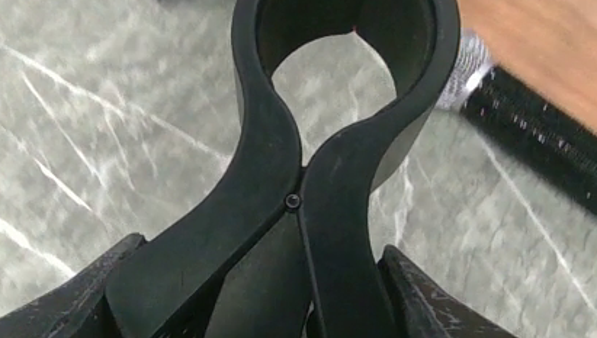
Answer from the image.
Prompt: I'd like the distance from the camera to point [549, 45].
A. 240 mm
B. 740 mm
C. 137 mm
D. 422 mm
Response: D

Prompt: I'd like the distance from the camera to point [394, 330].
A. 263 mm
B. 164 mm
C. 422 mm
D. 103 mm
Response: D

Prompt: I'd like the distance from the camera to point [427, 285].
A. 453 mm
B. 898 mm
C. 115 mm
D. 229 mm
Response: C

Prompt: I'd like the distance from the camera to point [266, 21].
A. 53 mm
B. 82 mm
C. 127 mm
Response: C

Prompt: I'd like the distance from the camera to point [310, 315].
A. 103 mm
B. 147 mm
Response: A

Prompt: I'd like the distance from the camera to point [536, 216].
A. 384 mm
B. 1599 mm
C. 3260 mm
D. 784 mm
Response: A

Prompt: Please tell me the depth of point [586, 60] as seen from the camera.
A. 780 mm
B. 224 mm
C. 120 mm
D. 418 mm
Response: D

